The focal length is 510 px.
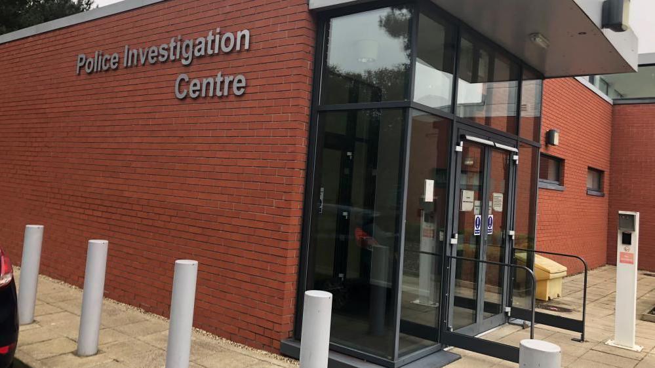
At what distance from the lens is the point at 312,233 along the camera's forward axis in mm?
4965

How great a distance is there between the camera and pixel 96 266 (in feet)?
15.4

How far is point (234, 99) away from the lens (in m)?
5.50

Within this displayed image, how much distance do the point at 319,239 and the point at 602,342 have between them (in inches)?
146

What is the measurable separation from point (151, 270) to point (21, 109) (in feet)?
14.7

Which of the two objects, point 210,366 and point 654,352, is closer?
point 210,366

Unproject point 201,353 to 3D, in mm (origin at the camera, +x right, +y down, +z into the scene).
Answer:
(-1205, 1622, 4863)

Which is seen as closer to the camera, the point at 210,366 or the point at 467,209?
the point at 210,366

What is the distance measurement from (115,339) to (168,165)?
2.07 meters

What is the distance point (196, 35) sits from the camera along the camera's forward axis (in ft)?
19.7

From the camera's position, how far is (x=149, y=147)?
21.0ft

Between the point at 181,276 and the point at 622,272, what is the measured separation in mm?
4957

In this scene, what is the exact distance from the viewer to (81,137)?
24.2 feet

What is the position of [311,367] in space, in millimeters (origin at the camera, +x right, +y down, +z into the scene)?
(-101, 1125, 3119)

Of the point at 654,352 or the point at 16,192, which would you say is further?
the point at 16,192

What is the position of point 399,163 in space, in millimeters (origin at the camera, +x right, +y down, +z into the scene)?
(647, -185, 4559)

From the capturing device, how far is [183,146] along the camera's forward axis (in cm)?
599

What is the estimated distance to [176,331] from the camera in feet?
12.9

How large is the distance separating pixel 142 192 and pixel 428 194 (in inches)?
142

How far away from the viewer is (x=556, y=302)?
27.2 ft

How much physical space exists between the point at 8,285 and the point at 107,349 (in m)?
1.42

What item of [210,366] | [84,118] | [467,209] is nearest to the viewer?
[210,366]

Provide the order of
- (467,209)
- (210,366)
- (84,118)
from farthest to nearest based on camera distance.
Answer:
(84,118)
(467,209)
(210,366)
